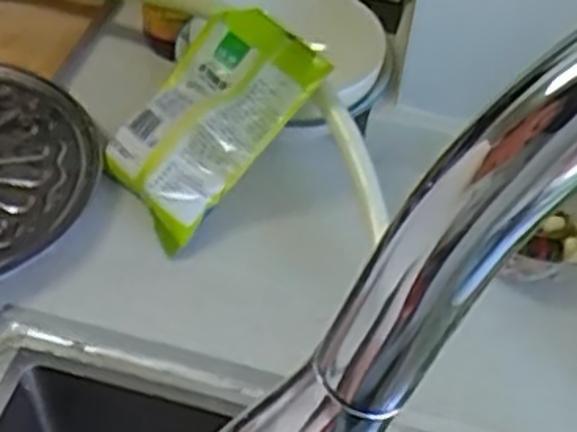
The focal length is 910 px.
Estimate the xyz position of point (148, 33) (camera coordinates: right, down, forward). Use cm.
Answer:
(-12.1, -15.8, 78.9)

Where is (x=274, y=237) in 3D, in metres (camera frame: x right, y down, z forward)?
(-0.011, 0.017, 0.693)

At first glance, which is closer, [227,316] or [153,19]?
[227,316]

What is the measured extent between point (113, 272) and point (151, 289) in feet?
0.10

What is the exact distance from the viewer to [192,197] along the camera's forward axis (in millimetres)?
664

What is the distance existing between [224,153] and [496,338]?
0.23m

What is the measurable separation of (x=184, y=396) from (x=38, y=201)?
18.8 centimetres

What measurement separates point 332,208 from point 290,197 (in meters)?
0.04

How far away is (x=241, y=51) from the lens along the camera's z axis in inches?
26.59

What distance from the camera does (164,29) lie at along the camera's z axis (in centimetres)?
77.8

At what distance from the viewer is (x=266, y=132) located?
2.089 feet

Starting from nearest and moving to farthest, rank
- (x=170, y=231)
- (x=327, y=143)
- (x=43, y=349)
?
(x=43, y=349)
(x=170, y=231)
(x=327, y=143)

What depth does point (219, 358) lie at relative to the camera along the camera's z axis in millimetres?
615

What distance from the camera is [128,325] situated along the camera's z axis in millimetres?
624

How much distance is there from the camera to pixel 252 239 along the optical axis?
0.69m

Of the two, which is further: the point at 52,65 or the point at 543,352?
the point at 52,65

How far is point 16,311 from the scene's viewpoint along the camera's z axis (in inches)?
24.53

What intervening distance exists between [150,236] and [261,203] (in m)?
0.10

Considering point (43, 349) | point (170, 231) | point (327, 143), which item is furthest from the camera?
point (327, 143)

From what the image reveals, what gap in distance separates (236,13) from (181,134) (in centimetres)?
10.1

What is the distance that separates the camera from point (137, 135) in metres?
0.68

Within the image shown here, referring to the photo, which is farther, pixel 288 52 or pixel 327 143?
pixel 327 143

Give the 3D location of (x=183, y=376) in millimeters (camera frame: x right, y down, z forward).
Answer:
(-70, 106, 607)
